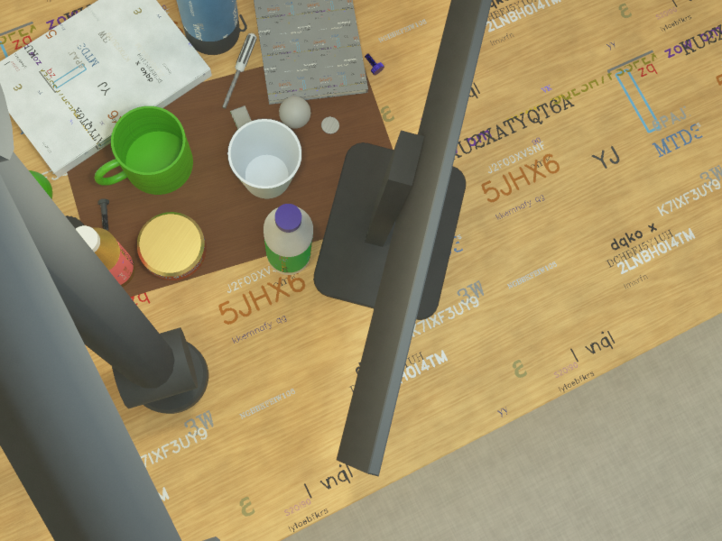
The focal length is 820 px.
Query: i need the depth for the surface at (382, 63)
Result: 1145 millimeters
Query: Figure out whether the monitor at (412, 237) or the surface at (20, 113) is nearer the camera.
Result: the monitor at (412, 237)
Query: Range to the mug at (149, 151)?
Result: 1100 millimeters
